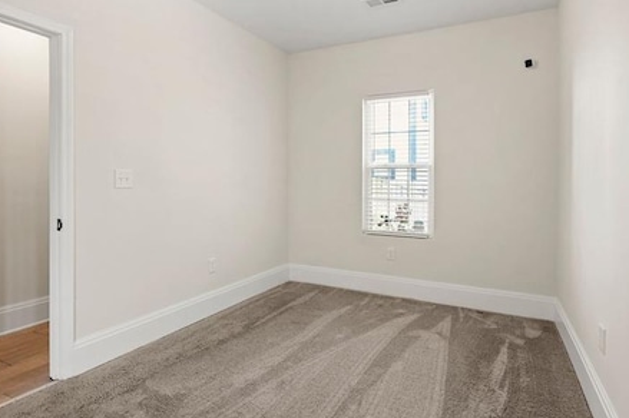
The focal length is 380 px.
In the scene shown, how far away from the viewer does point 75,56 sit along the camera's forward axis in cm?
229

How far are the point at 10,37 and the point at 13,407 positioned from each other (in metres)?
2.82

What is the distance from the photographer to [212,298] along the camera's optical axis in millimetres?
3434

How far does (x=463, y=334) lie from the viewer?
3002 mm

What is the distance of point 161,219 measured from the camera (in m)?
2.95

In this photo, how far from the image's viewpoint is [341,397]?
216cm

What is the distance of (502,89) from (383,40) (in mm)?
1304

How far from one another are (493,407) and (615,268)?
37.6 inches

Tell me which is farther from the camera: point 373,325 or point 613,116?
point 373,325

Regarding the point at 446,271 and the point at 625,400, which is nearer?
the point at 625,400

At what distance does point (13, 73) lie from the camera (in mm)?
3132

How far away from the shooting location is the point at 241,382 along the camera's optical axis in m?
2.32

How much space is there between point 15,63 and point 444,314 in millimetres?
4288

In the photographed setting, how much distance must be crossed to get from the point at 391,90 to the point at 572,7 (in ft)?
5.44

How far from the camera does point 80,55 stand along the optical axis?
232cm

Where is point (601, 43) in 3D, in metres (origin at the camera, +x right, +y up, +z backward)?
(1.47, 0.85, -1.84)

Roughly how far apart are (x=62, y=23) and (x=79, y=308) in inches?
68.5

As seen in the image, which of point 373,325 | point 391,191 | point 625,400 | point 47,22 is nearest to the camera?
point 625,400

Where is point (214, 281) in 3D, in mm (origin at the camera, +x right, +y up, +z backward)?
(-906, -644, -3482)

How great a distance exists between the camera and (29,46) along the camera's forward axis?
10.5ft

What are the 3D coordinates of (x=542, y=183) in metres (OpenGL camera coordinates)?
(2.01, 0.23, -3.25)

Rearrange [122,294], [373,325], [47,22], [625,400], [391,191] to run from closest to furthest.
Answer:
[625,400], [47,22], [122,294], [373,325], [391,191]

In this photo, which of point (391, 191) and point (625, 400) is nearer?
point (625, 400)
